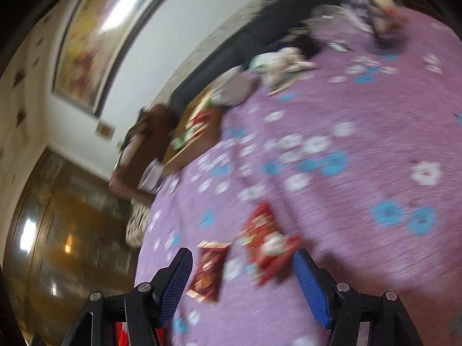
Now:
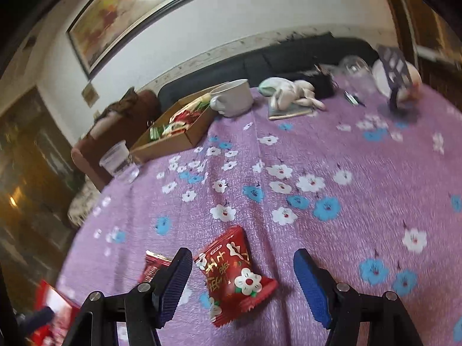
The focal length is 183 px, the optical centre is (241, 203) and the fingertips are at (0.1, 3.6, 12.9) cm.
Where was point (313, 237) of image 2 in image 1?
[326, 193]
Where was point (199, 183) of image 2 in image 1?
[228, 174]
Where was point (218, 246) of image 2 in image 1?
[252, 222]
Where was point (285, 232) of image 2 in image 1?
[301, 195]
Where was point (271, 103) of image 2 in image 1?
[266, 80]
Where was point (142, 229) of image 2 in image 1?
[191, 228]
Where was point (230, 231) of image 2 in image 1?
[257, 207]
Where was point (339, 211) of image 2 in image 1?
[346, 162]
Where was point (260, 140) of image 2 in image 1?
[266, 119]
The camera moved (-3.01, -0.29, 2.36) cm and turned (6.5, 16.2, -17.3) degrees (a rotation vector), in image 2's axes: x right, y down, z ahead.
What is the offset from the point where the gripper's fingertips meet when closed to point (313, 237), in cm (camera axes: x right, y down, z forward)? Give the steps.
Match in image 1: (326, 193)
Lens distortion: small
With the camera's turn undone = (326, 193) rotated by (-6.5, -16.2, 17.3) degrees = (266, 230)
Shift in x = 266 − 313 = -47 px
Pixels from centre = 266 − 241 = 25 px
Depth = (focal length × move right − pixels from centre × move ahead) ÷ shift = (183 × (-3.01) − 25 × 2.36) ÷ (-47) = (-550.83 − 59) ÷ (-47) = -609.83 ÷ (-47) = 13.0 cm
Right of the camera ≈ 5.5 cm
Down from the camera ≈ 2.6 cm
From the fingertips = (right, down, depth) − fingertips = (5.5, 2.6, 13.0) − (0.1, 3.6, 12.9) = (5.4, -1.0, 0.1) cm
If I closed now, would that point be between the fingertips? no
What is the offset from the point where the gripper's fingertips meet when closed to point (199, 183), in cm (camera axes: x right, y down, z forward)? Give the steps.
Match in image 1: (228, 174)
Lens distortion: small
With the camera's turn undone = (228, 174) rotated by (-6.5, -16.2, 17.3) degrees = (181, 183)
Shift in x = 181 − 199 = -18 px
Pixels from centre = 181 − 241 = -60 px
Depth = (focal length × move right − pixels from centre × move ahead) ÷ shift = (183 × (-3.01) − (-60) × 2.36) ÷ (-18) = (-550.83 − (-141.6)) ÷ (-18) = -409.23 ÷ (-18) = 22.7 cm
Right of the camera = (x − centre x) × depth ÷ focal length = (199 − 241) × 22.7 ÷ 183 = -5.2 cm
Down from the camera = (y − centre y) × depth ÷ focal length = (183 − 203) × 22.7 ÷ 183 = -2.5 cm
From the fingertips = (right, down, depth) − fingertips = (-5.2, -2.5, 22.7) − (0.1, 3.6, 12.9) = (-5.3, -6.1, 9.8) cm
If I closed now, would that point be between the fingertips? no
